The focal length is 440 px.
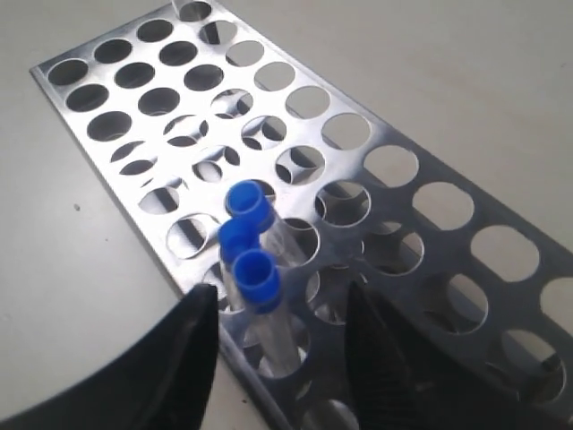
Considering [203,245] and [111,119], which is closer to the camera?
[203,245]

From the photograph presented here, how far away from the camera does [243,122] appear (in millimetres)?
205

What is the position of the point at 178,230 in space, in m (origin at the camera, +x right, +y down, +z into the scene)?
(-0.043, 0.014, 0.176)

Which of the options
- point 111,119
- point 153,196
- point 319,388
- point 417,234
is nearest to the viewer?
point 319,388

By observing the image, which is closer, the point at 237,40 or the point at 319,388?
the point at 319,388

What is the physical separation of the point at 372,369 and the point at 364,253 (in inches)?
2.86

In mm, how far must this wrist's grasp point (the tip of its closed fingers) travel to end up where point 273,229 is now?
31

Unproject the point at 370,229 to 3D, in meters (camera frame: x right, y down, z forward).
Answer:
(0.031, 0.012, 0.163)

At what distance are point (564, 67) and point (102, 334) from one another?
361mm

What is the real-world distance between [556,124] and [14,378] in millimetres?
357

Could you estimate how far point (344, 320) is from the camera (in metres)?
0.147

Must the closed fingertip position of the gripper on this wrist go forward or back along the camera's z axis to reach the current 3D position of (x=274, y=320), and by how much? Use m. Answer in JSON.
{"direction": "forward", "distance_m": 0.027}

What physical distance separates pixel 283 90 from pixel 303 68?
1.7cm

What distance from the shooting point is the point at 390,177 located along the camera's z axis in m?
0.283

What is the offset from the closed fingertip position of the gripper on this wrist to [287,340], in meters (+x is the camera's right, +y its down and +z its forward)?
(0.001, 0.015, 0.023)

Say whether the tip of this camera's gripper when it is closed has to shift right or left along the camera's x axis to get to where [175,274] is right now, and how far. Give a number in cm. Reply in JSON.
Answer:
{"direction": "left", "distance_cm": 3.9}

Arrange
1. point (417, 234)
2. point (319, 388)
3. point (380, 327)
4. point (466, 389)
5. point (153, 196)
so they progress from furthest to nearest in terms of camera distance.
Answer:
point (153, 196) → point (417, 234) → point (319, 388) → point (380, 327) → point (466, 389)

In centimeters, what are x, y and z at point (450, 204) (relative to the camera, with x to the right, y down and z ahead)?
(10.0, 0.5, 26.8)

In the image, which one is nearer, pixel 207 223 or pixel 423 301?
pixel 423 301

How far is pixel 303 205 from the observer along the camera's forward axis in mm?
173

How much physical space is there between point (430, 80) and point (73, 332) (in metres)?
0.292

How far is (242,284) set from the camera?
120 millimetres

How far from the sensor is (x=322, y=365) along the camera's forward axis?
13.8 cm

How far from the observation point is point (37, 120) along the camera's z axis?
350 millimetres

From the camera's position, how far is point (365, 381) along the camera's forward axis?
3.89 inches

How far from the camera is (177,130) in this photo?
208mm

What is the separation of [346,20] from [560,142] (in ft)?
0.662
